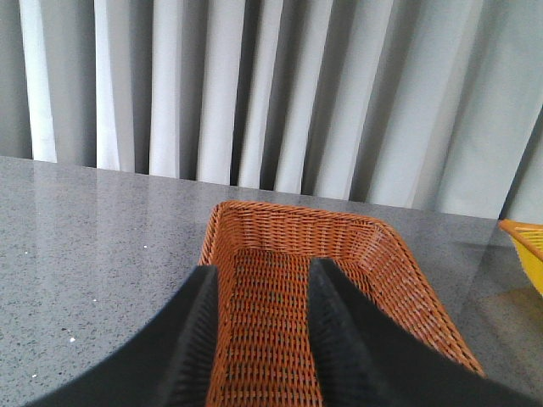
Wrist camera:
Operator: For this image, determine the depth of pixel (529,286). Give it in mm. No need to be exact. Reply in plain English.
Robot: Relative to the camera, pixel (529,286) sits at a depth of 595 mm.
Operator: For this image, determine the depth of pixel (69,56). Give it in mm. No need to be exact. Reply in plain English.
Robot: Relative to the camera, pixel (69,56) sits at a depth of 689 mm.
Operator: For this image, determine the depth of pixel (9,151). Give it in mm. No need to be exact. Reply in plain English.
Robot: Relative to the camera, pixel (9,151) sits at a depth of 758 mm.
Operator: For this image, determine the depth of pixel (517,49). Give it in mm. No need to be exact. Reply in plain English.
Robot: Relative to the camera, pixel (517,49) sits at a depth of 685 mm.
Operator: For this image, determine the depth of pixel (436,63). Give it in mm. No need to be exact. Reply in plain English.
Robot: Relative to the camera, pixel (436,63) sits at a depth of 690 mm.
